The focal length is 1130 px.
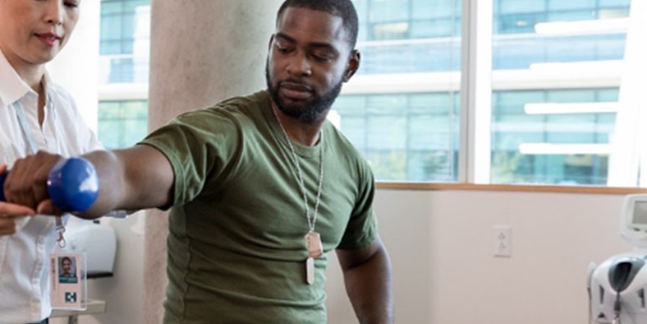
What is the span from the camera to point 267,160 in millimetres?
1952

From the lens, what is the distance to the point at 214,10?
4.19 meters

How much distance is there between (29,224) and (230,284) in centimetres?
35

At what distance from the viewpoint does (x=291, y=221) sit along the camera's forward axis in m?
1.96

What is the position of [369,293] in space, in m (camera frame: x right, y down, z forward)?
(0.10, 0.27, 2.38)

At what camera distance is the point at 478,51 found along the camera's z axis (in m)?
4.55

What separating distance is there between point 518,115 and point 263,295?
2.79 metres

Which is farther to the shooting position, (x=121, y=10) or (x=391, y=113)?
(x=121, y=10)

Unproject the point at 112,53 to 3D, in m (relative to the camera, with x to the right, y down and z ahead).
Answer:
(-1.11, -0.57, 5.89)

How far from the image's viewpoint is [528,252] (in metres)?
4.15

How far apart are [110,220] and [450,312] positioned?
184 centimetres

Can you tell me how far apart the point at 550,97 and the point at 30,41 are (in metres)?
2.97

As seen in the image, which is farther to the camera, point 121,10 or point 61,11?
point 121,10

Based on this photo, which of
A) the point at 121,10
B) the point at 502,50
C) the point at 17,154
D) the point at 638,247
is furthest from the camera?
the point at 121,10

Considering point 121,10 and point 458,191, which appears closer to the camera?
point 458,191

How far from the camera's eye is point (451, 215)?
4328mm

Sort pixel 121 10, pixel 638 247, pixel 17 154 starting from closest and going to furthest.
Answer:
pixel 17 154, pixel 638 247, pixel 121 10

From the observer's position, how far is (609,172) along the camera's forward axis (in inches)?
172

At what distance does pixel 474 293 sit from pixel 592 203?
1.82 feet

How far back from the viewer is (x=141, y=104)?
576 centimetres

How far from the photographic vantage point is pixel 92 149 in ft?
6.86

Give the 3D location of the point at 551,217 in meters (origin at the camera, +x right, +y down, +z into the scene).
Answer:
(0.82, 0.20, 4.12)

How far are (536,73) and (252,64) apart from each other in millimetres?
1145
